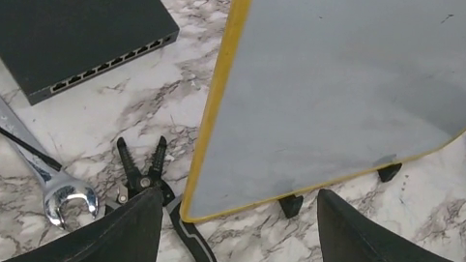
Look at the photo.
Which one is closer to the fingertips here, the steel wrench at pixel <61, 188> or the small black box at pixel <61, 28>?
Go with the steel wrench.
